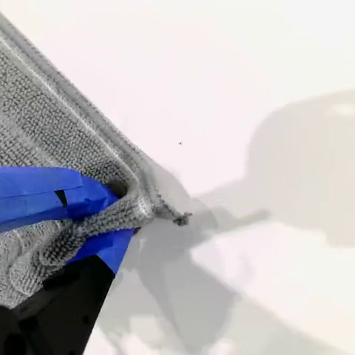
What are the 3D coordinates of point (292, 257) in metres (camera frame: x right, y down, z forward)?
(0.051, 0.036, 0.154)

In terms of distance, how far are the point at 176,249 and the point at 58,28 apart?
0.363 ft

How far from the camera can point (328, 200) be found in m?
0.14

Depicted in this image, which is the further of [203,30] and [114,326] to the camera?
[114,326]

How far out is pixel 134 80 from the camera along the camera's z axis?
136 millimetres

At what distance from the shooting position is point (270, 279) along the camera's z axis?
0.526 ft

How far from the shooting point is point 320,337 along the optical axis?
0.537ft

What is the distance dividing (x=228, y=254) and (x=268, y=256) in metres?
0.02

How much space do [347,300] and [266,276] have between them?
0.04 m

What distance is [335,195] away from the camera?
140mm

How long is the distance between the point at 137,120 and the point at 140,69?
2.1cm

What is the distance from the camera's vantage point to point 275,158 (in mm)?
138

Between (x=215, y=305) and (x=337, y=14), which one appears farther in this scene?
(x=215, y=305)

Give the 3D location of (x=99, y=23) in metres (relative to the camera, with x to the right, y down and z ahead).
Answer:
(-0.031, -0.061, 0.130)

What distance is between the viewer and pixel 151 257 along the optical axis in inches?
6.61

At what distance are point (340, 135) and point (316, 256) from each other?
5.5cm

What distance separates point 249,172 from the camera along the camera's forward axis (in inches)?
5.61

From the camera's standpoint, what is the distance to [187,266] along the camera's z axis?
16.6cm

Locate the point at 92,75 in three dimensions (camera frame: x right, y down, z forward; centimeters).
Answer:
(-3.6, -4.3, 13.9)

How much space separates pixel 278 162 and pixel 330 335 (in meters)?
0.09

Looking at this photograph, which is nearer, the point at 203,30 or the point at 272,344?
the point at 203,30
